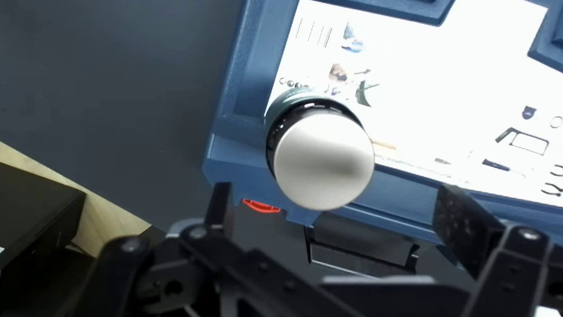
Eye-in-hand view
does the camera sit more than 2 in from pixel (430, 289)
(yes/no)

yes

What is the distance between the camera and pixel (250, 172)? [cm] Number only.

32.8

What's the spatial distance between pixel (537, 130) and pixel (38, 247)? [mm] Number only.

1154

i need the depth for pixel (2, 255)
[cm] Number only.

87.9

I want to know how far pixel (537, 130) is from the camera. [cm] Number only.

32.1

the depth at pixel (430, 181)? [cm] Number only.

33.7

